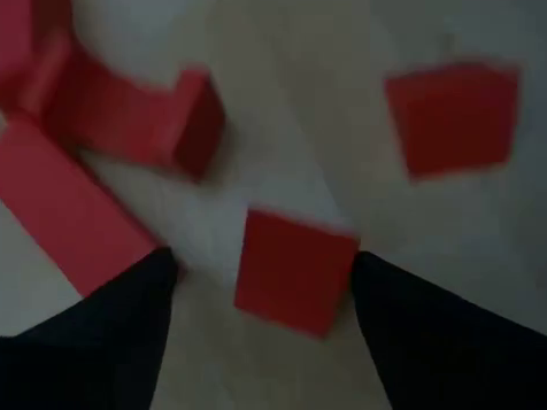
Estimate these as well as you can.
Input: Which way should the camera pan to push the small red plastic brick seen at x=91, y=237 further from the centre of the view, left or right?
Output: right
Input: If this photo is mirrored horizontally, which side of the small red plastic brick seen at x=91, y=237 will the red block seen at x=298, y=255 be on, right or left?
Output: left
